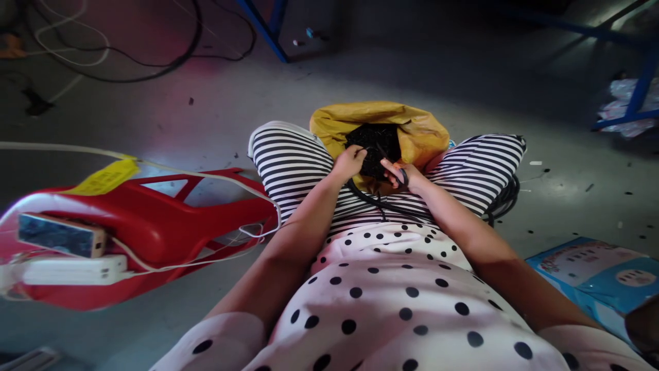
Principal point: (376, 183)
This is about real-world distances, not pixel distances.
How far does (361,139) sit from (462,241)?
1.967 ft

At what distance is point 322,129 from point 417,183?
40.8cm

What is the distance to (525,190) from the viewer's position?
93.4 centimetres

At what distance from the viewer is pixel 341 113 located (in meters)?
0.55

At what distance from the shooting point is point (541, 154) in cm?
93.4

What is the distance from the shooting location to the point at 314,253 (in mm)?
283

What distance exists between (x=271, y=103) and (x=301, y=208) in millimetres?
823

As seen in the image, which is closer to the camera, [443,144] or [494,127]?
[443,144]

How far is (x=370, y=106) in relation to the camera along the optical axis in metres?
0.53

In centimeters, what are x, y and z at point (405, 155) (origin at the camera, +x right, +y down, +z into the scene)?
(11.0, -14.0, 61.5)

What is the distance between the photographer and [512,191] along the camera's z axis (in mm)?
897

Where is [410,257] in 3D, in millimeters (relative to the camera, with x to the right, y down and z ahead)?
(53, 149, 251)

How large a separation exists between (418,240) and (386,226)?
0.201 feet

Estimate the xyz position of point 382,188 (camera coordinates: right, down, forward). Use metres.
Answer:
(0.024, 0.027, 0.630)

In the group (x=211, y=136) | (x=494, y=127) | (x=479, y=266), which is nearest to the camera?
(x=479, y=266)

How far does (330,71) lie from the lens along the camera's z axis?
0.76m

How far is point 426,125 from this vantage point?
57.5 cm

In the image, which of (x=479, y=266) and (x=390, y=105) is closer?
(x=479, y=266)

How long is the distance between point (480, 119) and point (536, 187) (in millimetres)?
620

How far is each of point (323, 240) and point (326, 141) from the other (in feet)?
1.37

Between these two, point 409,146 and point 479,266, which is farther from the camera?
point 409,146

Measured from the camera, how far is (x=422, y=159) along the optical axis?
57.4 cm

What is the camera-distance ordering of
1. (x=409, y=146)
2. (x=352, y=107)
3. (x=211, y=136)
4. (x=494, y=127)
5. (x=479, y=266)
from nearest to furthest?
(x=479, y=266)
(x=352, y=107)
(x=409, y=146)
(x=211, y=136)
(x=494, y=127)
